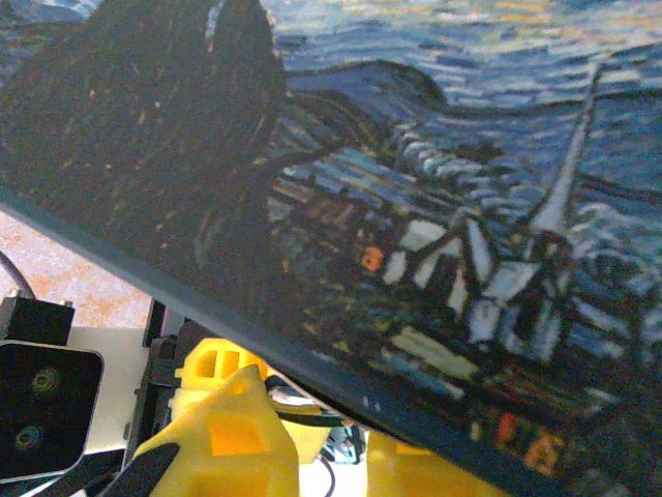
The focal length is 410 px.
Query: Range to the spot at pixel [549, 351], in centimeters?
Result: Its depth is about 5.9 centimeters.
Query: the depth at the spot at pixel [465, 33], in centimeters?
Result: Roughly 7.5 centimeters.
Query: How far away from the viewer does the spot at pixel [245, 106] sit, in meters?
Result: 0.082 meters or so.
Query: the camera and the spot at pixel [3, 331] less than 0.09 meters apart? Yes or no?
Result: No
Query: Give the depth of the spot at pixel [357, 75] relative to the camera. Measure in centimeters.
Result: It's roughly 7.8 centimeters from the lens.
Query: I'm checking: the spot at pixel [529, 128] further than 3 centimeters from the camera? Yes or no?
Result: Yes
